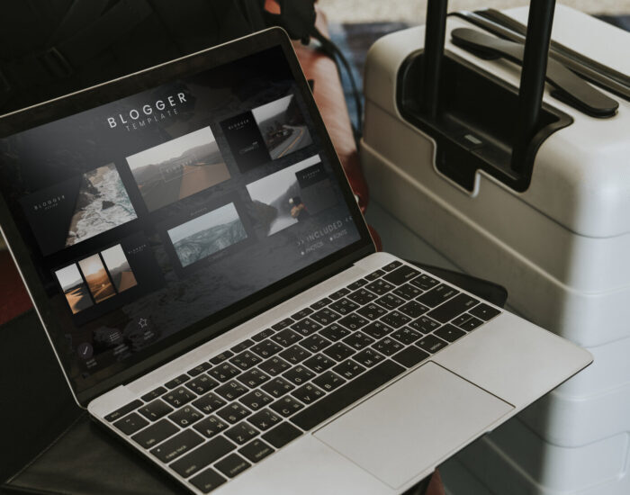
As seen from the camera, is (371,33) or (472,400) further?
(371,33)

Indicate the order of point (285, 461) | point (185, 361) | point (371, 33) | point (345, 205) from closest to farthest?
point (285, 461) → point (185, 361) → point (345, 205) → point (371, 33)

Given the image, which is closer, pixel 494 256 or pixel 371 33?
pixel 494 256

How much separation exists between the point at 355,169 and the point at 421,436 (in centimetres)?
41

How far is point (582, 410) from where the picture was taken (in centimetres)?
61

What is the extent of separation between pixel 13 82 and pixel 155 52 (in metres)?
0.13

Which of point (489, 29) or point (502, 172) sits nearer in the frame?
point (502, 172)

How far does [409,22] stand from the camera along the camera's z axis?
4.82ft

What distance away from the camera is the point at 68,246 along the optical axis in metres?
0.52

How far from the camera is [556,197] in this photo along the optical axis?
559 millimetres

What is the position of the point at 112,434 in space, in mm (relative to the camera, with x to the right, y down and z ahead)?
(-137, 126, 497)

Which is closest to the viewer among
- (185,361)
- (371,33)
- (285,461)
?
(285,461)

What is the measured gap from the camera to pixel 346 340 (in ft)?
1.80

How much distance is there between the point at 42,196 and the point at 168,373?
0.15 m

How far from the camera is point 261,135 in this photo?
606 mm

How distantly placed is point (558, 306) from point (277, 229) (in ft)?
0.77

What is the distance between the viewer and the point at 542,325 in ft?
2.01

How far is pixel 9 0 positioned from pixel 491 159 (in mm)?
426

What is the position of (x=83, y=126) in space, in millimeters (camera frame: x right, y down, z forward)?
(-168, -88, 532)

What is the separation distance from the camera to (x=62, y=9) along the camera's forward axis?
0.62 metres

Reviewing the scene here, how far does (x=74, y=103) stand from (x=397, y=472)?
34cm

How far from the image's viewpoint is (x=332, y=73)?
3.38ft

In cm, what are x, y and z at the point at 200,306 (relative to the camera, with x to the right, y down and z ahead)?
(-9, 5, 57)
